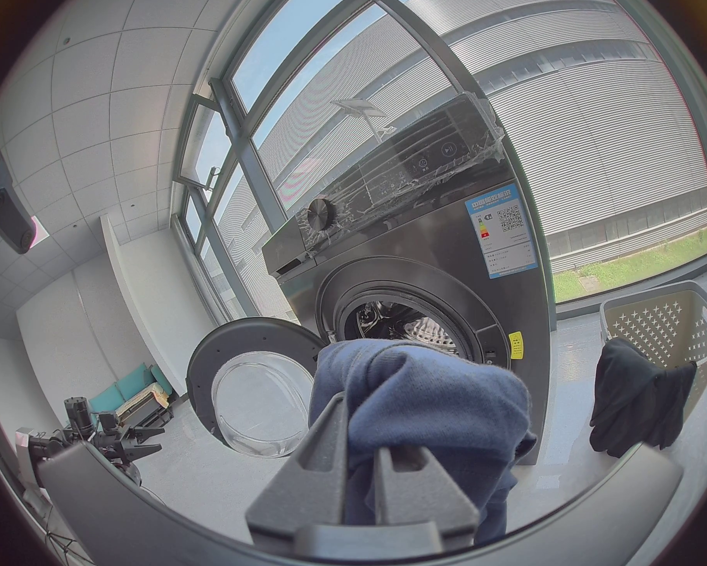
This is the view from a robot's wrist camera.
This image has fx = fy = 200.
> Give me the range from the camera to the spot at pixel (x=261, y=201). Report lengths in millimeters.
1421
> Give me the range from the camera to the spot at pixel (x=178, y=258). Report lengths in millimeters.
3052
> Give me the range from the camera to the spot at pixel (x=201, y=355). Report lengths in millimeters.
425
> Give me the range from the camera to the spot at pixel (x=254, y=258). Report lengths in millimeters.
2152
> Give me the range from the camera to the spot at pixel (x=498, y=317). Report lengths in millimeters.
254
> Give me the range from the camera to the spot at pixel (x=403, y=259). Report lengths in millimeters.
312
